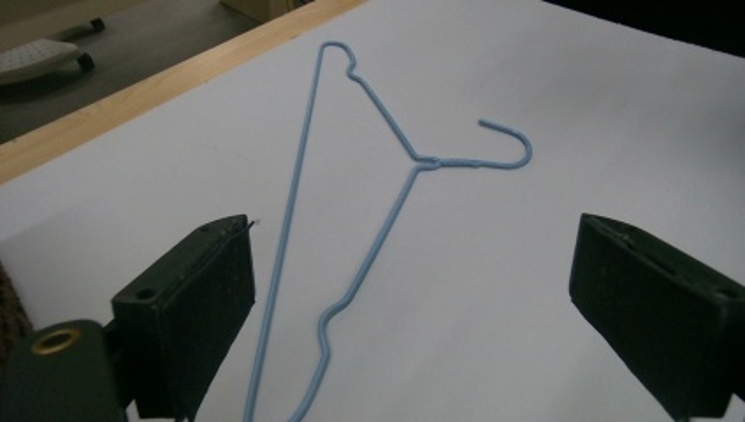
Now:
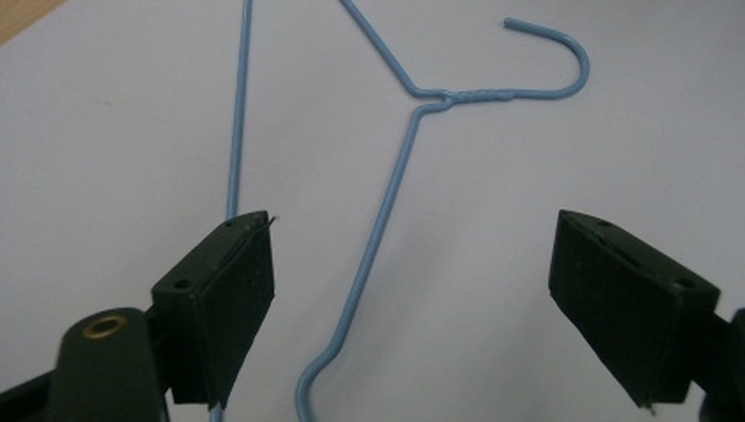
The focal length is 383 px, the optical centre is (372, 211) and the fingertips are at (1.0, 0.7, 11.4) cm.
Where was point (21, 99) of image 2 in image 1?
[157, 141]
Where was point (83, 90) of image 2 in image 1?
[198, 138]
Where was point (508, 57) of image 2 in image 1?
[479, 141]
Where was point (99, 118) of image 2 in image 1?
[206, 155]
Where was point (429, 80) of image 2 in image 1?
[426, 150]
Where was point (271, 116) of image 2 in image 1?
[319, 165]
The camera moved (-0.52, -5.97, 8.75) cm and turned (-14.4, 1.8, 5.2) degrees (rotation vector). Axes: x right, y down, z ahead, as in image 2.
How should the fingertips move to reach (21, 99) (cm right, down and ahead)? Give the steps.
Same point in image 1: (157, 141)
Lens distortion: small
Without the rotation = (157, 141) rotated by (14.4, -1.8, -5.2) degrees = (113, 55)
Parallax in x = 113 - 21 = 92 px
Pixels from centre = 113 - 372 = -259 px
Depth = (focal length * move right - pixels from centre * move ahead) / parallax = (383 * (-0.52) - (-259) * 8.75) / 92 = (-199.16 - (-2266.25)) / 92 = 2067.09 / 92 = 22.5 cm
Right of the camera ~ -20.8 cm
Down from the camera ~ -6.7 cm
Offset = (right, down, depth) - fingertips = (-20.8, -6.7, 22.5) - (1.0, 0.7, 11.4) = (-21.8, -7.4, 11.1) cm
Would the fingertips close on that exact spot? no
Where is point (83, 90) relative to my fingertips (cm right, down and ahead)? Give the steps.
Same point in image 1: (198, 138)
Lens distortion: small
Without the rotation = (198, 138) rotated by (14.4, -1.8, -5.2) degrees = (157, 48)
Parallax in x = 157 - 83 = 74 px
Pixels from centre = 157 - 372 = -215 px
Depth = (focal length * move right - pixels from centre * move ahead) / parallax = (383 * (-0.52) - (-215) * 8.75) / 74 = (-199.16 - (-1881.25)) / 74 = 1682.09 / 74 = 22.7 cm
Right of the camera ~ -17.4 cm
Down from the camera ~ -7.3 cm
Offset = (right, down, depth) - fingertips = (-17.4, -7.3, 22.7) - (1.0, 0.7, 11.4) = (-18.4, -8.0, 11.3) cm
Would the fingertips close on that exact spot? no
